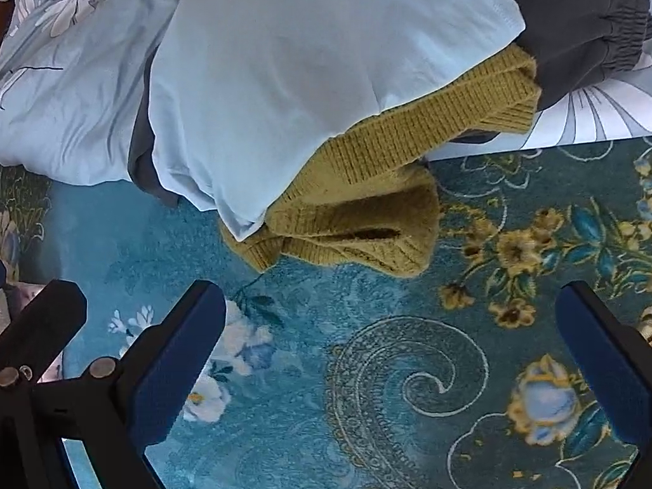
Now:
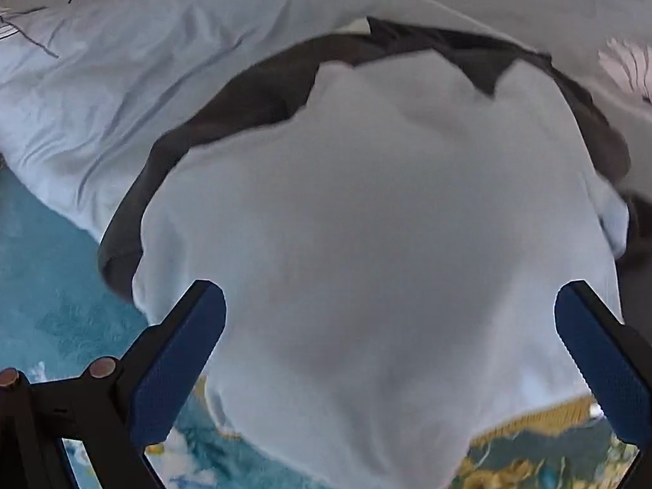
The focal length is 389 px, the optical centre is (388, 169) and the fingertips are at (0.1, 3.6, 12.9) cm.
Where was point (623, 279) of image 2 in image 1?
out of view
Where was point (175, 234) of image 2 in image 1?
[165, 91]
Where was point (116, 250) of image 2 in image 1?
[139, 153]
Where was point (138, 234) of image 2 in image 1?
[148, 127]
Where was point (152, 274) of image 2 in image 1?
[162, 136]
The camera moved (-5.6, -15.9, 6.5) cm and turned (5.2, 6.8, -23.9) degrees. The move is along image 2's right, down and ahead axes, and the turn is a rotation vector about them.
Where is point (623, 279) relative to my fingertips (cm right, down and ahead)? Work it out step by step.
Same point in image 1: out of view, so can't triangulate
Depth ≈ 19.6 cm
Right of the camera ≈ 14.1 cm
Down from the camera ≈ 6.6 cm
From the fingertips = (right, down, depth) - fingertips = (14.1, 6.6, 19.6) - (0.1, 3.6, 12.9) = (14.0, 3.0, 6.7) cm
Between the fingers? no
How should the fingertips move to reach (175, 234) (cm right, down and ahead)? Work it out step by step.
Same point in image 1: (165, 91)
Lens distortion: too large to triangulate
Depth ≈ 20.1 cm
Right of the camera ≈ -12.4 cm
Down from the camera ≈ 3.8 cm
From the fingertips = (right, down, depth) - fingertips = (-12.4, 3.8, 20.1) - (0.1, 3.6, 12.9) = (-12.5, 0.2, 7.2) cm
Between the fingers? no
